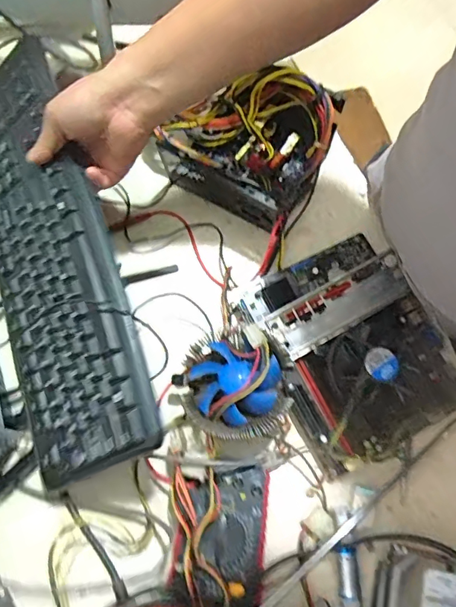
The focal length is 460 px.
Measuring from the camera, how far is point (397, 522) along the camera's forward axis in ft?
1.44

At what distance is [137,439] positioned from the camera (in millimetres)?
357

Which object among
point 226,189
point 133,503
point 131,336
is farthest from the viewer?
point 226,189

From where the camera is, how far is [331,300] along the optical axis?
1.540ft

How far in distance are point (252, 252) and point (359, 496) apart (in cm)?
27.8

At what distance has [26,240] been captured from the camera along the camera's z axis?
44.3 centimetres

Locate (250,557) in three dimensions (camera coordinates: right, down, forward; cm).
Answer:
(1.9, 22.2, 40.1)

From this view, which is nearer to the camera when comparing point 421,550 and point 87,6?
point 421,550

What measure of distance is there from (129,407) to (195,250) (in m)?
0.23

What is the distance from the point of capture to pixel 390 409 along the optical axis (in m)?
0.45

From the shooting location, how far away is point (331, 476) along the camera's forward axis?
17.40 inches

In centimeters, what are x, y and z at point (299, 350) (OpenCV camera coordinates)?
(7.1, 4.7, 45.7)

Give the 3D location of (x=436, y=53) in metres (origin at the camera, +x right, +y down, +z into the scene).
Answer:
(0.509, -0.612, 1.120)

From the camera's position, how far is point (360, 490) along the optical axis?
439 mm

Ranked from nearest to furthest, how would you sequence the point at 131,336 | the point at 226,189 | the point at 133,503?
the point at 131,336
the point at 133,503
the point at 226,189

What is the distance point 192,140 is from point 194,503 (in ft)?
1.32

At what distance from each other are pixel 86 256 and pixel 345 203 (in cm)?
30.8

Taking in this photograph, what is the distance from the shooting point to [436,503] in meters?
0.45

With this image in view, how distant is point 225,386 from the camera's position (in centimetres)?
42.9

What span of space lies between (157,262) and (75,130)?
169 millimetres

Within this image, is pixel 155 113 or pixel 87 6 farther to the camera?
pixel 87 6

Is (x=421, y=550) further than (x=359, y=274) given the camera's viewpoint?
No

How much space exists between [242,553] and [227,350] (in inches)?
7.04
